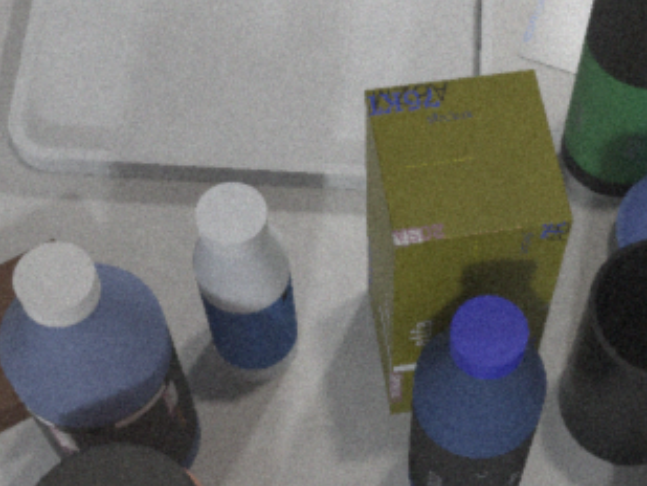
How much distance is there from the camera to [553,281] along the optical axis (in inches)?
22.24

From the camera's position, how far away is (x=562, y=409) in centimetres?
66.7

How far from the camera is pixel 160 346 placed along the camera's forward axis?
0.562 metres

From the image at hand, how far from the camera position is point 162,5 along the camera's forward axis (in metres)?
0.797

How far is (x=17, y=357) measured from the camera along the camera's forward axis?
1.803 feet

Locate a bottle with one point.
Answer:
(474, 413)

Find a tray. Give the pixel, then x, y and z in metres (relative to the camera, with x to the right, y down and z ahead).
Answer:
(237,40), at (-0.048, -0.115, 0.784)

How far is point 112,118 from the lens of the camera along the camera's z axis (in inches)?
29.97

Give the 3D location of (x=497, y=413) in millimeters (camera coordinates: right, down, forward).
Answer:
(70, 69, 534)

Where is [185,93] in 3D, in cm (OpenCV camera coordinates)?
(-7.6, -8.3, 76.8)

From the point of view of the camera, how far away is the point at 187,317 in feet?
2.315

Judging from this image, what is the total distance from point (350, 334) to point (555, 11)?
0.787 feet

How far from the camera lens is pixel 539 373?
0.547 metres
